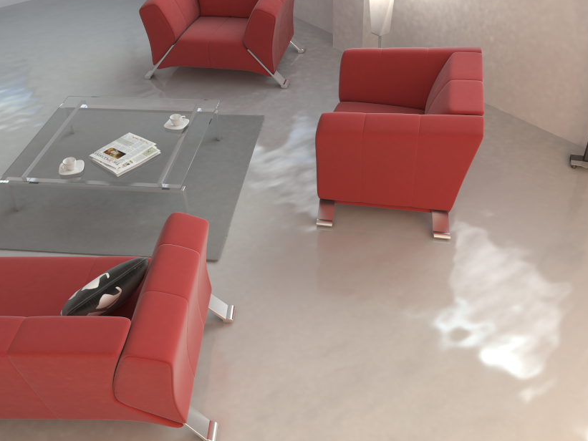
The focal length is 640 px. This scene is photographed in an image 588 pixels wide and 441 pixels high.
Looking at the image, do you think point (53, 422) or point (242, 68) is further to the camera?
point (242, 68)

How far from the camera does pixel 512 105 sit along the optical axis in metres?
4.86

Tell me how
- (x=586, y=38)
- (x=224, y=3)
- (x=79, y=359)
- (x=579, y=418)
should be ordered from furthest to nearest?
(x=224, y=3)
(x=586, y=38)
(x=579, y=418)
(x=79, y=359)

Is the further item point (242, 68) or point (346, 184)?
point (242, 68)

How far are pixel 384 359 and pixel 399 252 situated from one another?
0.80m

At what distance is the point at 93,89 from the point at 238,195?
2112 mm

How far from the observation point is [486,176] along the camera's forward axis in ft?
14.1

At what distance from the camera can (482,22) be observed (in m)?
4.77

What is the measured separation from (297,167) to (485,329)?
1.80 meters

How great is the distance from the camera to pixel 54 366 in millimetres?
2333

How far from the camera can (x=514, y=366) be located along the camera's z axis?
3.06 m

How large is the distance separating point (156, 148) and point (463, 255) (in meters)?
2.03

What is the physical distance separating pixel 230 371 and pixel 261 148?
2.01 meters

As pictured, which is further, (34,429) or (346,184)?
(346,184)

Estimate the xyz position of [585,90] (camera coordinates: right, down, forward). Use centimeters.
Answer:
(199, -89, 432)

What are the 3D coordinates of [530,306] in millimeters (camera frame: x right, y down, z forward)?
(1251, 457, 3354)

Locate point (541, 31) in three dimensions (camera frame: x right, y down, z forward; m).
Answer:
(1.72, -1.31, 4.40)

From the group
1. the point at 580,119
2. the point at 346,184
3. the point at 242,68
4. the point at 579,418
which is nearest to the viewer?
the point at 579,418

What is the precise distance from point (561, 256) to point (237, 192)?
204 centimetres

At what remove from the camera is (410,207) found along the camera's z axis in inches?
152

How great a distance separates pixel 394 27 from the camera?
553 cm

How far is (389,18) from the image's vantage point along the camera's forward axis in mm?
5112

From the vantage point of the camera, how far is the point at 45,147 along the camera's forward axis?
13.9 ft
